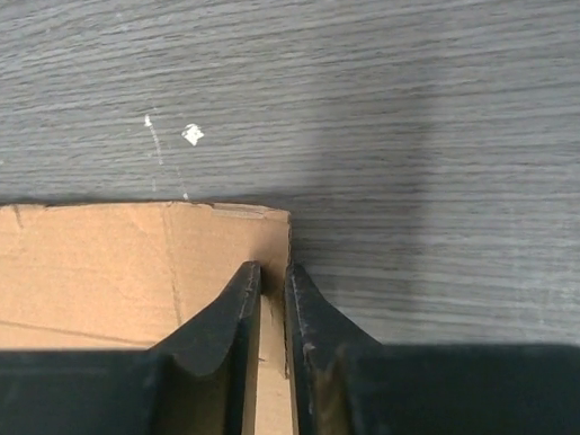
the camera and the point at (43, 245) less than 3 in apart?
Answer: no
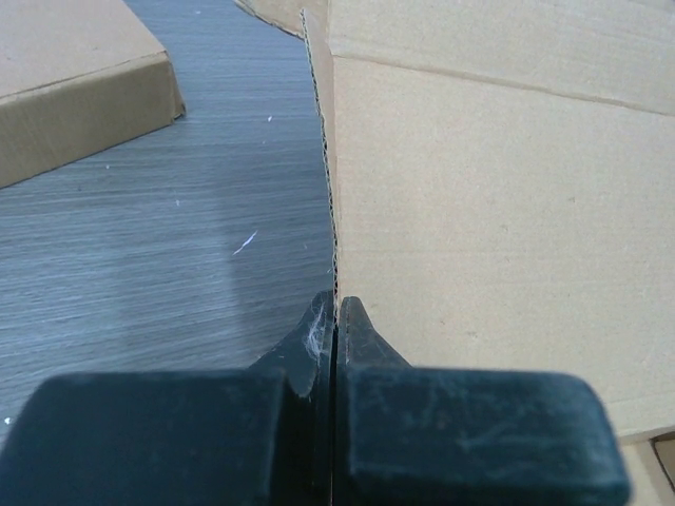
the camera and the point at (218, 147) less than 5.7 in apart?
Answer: no
